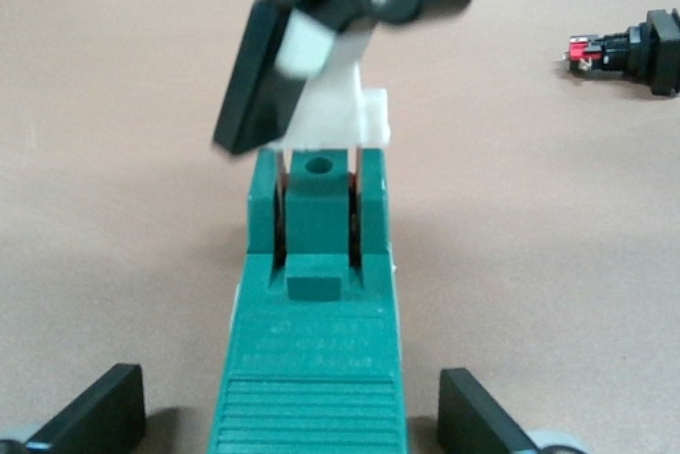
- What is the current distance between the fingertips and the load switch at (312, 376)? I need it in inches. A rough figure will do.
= 2
